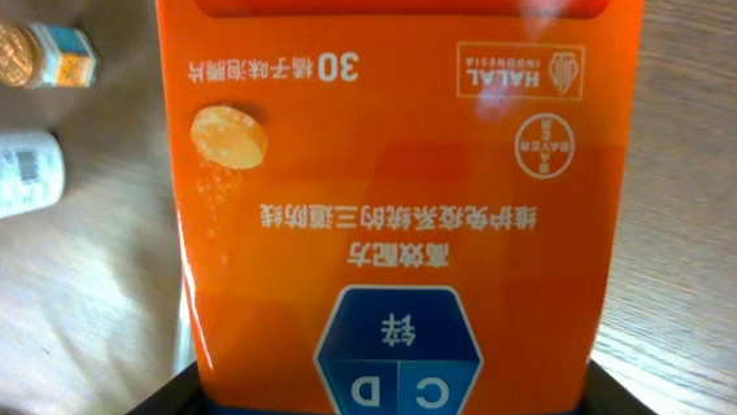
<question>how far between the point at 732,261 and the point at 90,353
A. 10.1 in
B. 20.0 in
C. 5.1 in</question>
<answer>B.</answer>
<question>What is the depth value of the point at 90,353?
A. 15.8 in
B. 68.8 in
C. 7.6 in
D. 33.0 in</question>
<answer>A.</answer>
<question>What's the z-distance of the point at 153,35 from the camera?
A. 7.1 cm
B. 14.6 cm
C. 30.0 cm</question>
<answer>C.</answer>
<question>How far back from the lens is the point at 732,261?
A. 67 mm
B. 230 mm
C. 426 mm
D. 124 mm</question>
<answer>B.</answer>
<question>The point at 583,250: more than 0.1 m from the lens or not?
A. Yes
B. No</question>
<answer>B.</answer>
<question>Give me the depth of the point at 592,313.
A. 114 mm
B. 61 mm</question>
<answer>B.</answer>
